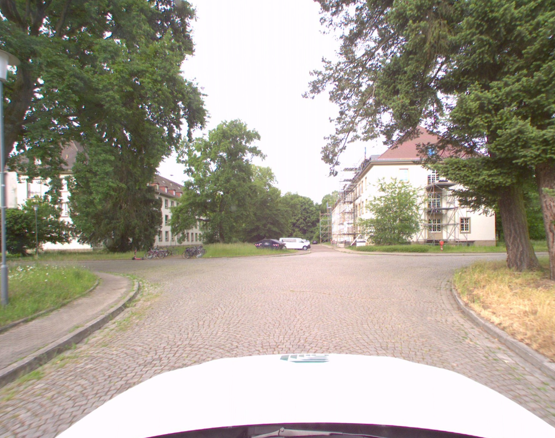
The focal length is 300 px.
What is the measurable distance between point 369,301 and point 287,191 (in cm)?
7201

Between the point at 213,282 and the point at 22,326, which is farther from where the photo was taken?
the point at 213,282

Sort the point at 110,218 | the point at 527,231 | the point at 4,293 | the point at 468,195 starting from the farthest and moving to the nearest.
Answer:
1. the point at 110,218
2. the point at 468,195
3. the point at 527,231
4. the point at 4,293

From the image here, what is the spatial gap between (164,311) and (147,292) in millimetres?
3905

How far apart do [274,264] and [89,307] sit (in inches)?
466

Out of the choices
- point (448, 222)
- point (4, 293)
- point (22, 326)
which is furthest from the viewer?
point (448, 222)

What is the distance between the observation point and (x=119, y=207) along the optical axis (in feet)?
127

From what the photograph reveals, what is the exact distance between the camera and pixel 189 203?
162 feet

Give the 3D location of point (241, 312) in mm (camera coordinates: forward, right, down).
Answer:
(6332, -751, 1965)

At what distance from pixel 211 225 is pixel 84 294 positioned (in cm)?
4645

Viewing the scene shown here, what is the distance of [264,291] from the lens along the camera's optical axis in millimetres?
8788

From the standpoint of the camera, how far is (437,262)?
17.7 meters

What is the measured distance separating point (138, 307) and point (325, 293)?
16.0 feet

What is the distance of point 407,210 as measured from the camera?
3372 centimetres

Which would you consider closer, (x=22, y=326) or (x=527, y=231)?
(x=22, y=326)

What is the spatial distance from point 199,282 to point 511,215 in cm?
1100

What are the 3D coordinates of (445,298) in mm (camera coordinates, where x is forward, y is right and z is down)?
(7357, 4373, 2039)

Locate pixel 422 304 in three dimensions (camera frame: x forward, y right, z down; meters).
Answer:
(6.62, 3.40, 1.96)

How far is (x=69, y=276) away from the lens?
37.1 feet

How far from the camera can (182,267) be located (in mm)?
19302

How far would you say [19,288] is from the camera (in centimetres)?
755

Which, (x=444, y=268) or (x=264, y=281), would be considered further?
(x=444, y=268)

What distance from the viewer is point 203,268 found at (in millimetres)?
17871
